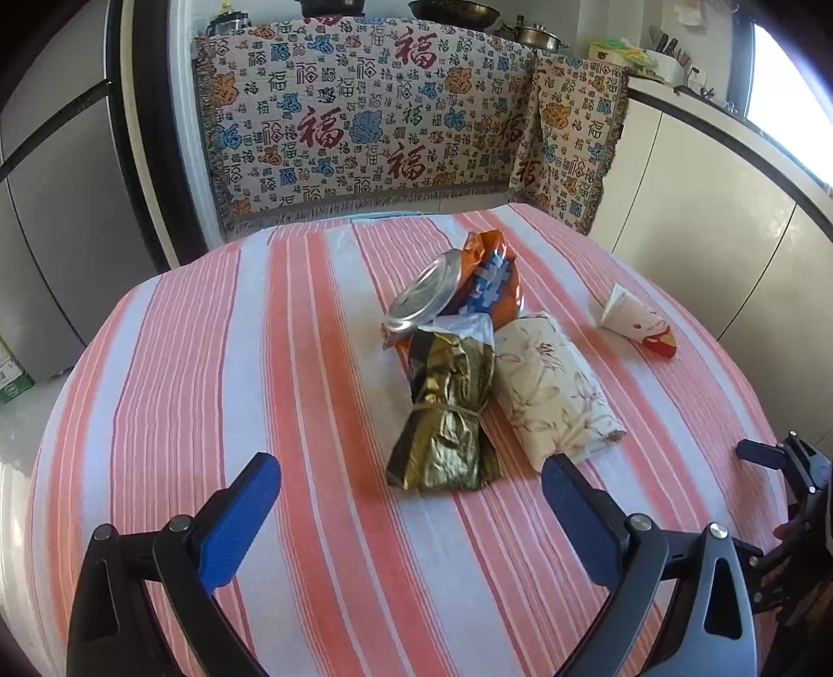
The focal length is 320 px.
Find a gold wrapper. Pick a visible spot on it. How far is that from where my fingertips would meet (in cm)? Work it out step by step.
Where the fingertips would meet: at (408, 443), depth ≈ 13.1 cm
Gold wrapper: at (443, 450), depth ≈ 13.2 cm
Forward = object depth - fingertip depth = 13.2 - 13.1 = 0.1 cm
Right of the fingertips ≈ 1.5 cm
Down from the fingertips ≈ 0.3 cm
Straight-line distance = √(forward² + right² + down²) = √(0.1² + 1.5² + 0.3²) = 1.5 cm
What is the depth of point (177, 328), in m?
0.190
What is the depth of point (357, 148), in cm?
70.1
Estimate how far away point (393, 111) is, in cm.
64.5
